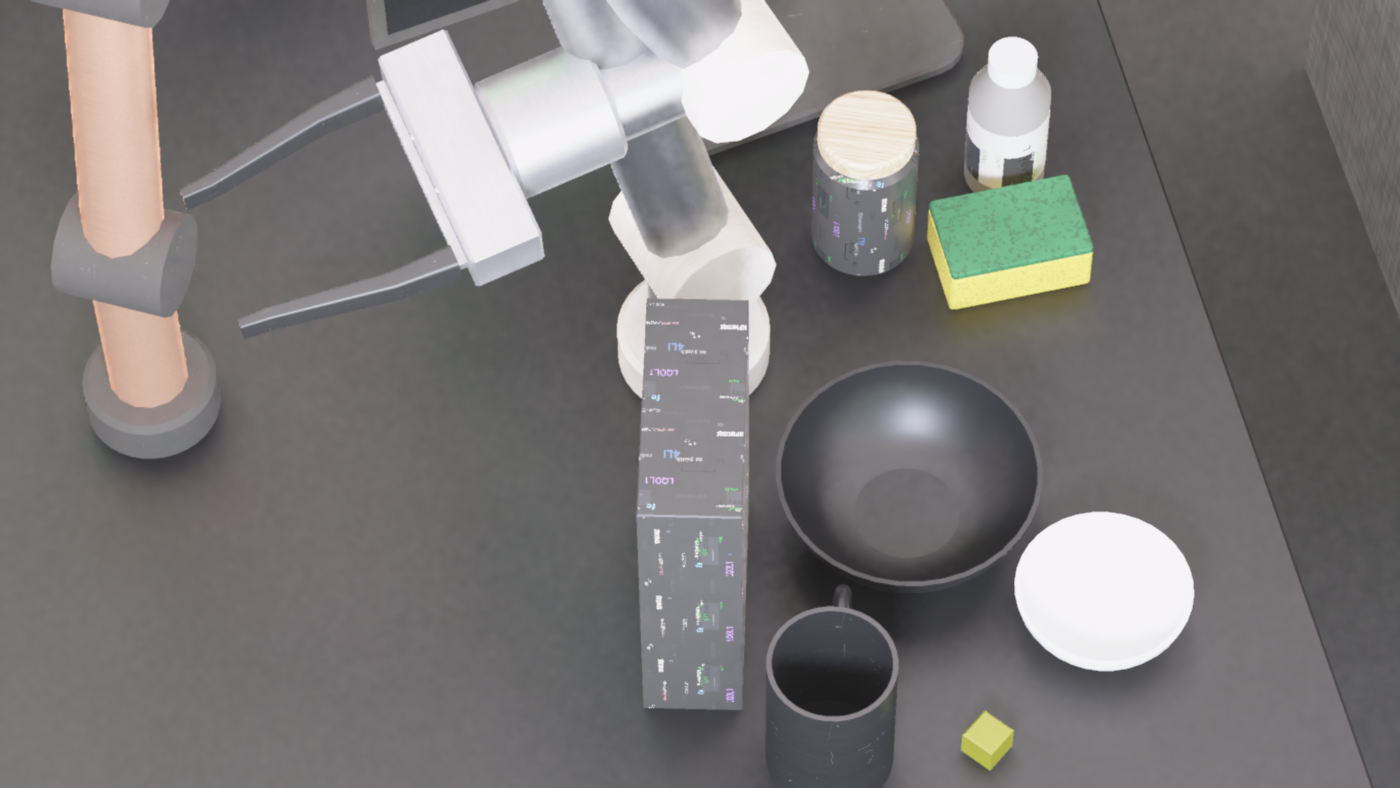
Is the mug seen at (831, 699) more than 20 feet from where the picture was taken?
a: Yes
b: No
b
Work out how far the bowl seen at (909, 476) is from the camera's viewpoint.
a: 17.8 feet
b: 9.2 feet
b
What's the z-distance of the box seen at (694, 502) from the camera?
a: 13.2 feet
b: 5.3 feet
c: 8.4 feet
c
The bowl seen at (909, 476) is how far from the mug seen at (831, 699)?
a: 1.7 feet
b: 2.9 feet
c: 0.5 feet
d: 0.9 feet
c
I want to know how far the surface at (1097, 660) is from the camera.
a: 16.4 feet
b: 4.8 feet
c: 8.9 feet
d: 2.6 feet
c
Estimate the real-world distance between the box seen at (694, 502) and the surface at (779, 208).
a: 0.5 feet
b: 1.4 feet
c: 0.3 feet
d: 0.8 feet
b
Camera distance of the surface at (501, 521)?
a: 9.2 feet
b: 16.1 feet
a
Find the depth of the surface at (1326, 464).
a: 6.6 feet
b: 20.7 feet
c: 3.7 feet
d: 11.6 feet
d
